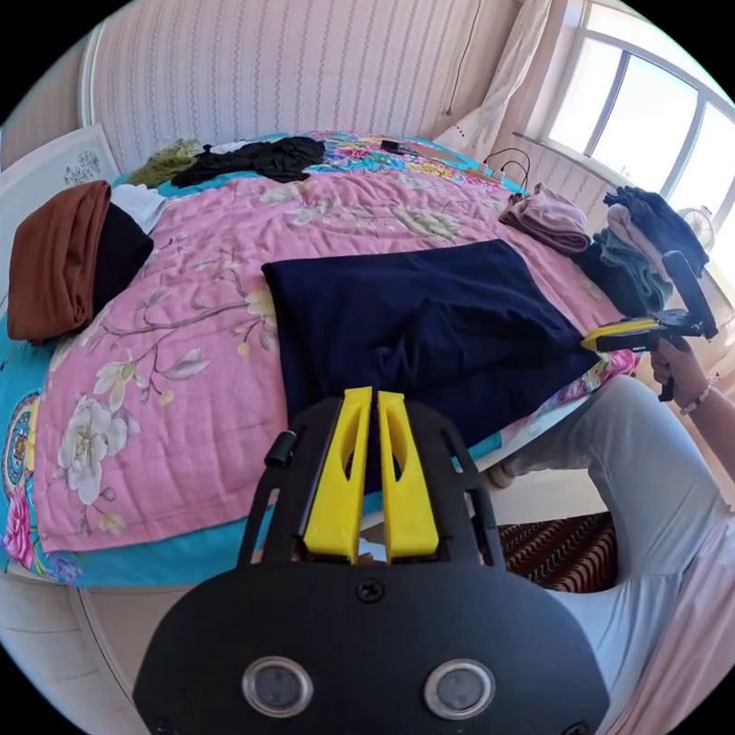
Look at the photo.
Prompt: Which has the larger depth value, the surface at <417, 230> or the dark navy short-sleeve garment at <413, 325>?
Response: The surface at <417, 230>

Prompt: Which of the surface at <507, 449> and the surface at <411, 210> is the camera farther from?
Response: The surface at <411, 210>

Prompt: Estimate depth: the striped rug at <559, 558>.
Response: 26.7 cm

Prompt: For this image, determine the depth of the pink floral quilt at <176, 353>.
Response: 25.7 cm

